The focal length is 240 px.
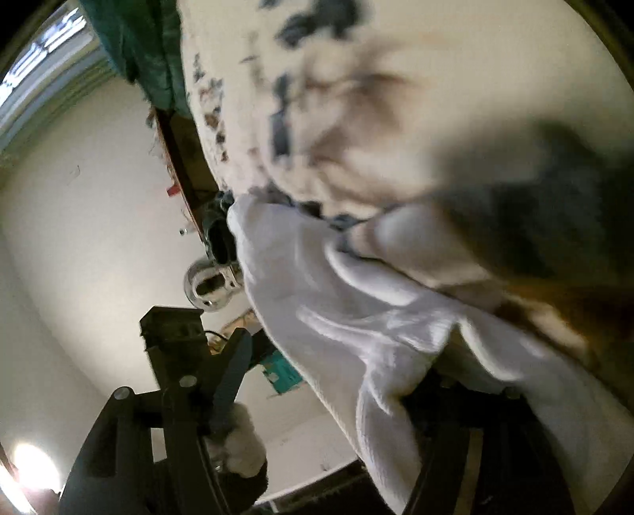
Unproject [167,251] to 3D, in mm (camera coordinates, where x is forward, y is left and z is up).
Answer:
(1747, 1199, 142)

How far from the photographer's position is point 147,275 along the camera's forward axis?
171.7 centimetres

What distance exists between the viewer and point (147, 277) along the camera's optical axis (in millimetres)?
1721

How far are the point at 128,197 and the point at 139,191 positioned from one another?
108 mm

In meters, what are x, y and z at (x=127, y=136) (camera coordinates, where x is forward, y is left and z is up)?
(1.278, 1.461, 1.035)

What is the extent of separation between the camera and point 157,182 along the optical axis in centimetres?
153.8

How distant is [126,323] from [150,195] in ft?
3.808

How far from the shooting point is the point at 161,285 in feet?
5.881

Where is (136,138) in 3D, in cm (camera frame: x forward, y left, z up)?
(132.3, 138.0, 101.8)

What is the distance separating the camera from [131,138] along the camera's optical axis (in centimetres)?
130.2

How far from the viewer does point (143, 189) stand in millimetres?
1499

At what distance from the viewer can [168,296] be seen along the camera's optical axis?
184.5 cm

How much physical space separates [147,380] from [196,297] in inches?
48.78

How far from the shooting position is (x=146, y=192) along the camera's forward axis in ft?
4.982

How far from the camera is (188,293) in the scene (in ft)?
6.044

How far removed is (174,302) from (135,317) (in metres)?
0.430
